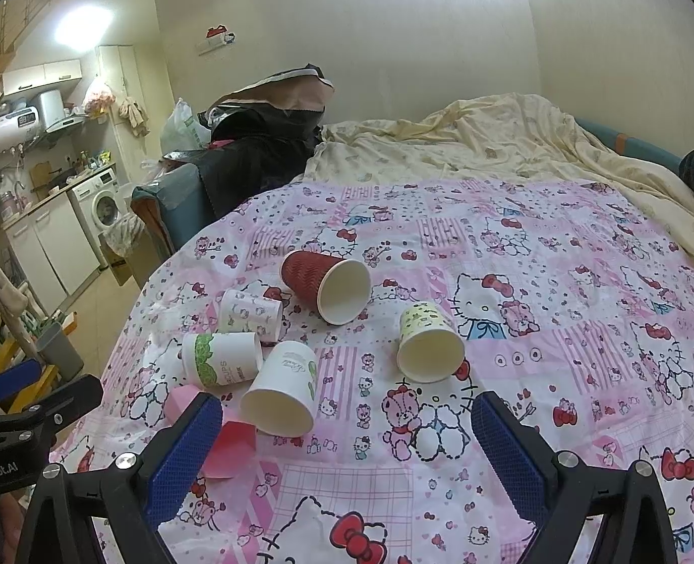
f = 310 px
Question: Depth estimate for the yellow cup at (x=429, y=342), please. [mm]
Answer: 295

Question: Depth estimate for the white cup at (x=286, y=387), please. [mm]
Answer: 251

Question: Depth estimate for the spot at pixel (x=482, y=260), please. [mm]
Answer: 471

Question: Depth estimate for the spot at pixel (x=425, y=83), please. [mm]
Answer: 1336

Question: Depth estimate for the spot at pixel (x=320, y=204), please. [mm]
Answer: 775

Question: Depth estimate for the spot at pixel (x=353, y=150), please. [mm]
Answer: 1242

